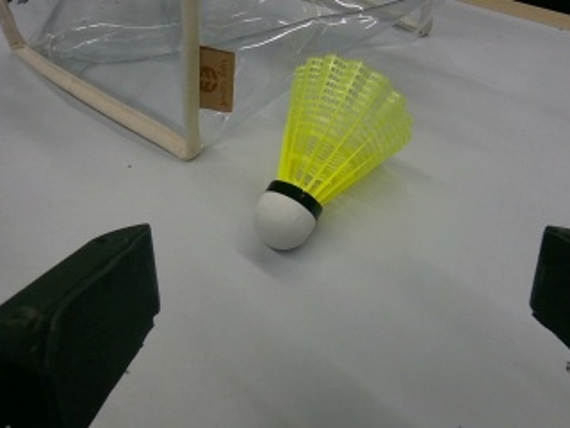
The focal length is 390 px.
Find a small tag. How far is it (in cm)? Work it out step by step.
Position in the image: (216, 59)
Opposite edges: (217, 50), (217, 109)
Size in the image = 109 − 50 = 59 px
Physical size ≈ 2.9 cm
Depth = focal length × physical size ÷ size in the image = 390 × 2.9 ÷ 59 = 19.2 cm
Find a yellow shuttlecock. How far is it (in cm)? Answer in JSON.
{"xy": [350, 120], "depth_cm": 16.4}
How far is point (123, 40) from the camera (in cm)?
29.7
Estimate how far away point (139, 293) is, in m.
0.08
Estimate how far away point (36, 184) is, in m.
0.20
